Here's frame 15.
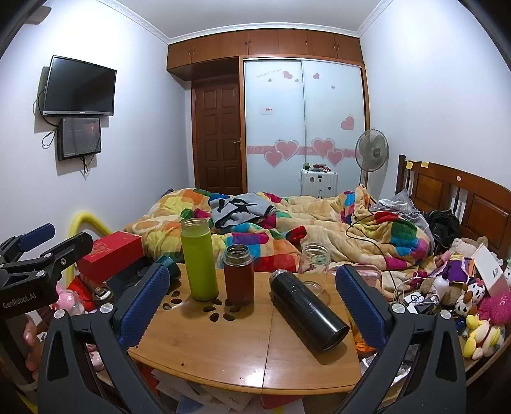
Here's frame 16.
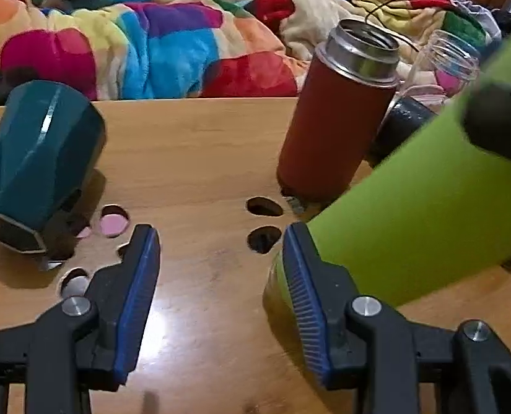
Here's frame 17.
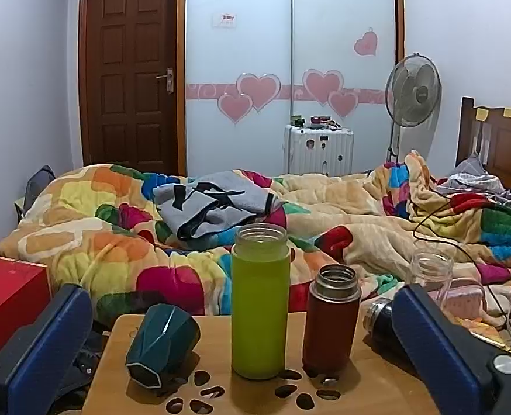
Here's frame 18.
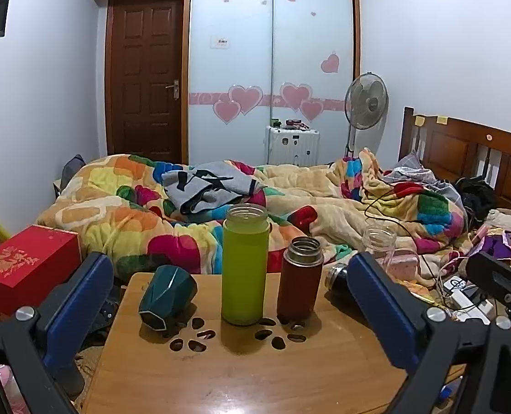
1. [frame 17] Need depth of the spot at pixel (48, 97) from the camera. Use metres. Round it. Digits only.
2.27
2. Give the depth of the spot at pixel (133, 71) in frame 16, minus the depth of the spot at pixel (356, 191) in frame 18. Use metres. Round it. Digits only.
-0.67
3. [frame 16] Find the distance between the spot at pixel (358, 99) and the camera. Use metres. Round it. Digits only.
0.22
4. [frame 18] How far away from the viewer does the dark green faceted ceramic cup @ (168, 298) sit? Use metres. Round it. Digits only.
0.37
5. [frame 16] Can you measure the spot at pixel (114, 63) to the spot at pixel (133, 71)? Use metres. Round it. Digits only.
0.03
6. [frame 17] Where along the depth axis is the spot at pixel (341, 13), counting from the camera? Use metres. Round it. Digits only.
2.18
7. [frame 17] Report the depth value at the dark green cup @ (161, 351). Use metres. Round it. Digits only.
0.36
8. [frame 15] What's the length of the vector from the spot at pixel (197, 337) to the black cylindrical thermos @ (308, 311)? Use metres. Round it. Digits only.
0.21
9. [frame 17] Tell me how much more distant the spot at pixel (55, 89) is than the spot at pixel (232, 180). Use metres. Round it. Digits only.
1.20
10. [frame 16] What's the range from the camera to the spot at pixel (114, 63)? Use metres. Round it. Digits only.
0.45
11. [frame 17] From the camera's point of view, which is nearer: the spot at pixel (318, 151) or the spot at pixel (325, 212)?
spot at pixel (325, 212)
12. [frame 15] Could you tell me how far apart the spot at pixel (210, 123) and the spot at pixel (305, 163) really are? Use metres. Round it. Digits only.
1.67
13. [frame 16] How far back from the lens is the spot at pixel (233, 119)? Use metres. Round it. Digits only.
0.34
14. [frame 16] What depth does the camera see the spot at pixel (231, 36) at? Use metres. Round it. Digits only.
0.53
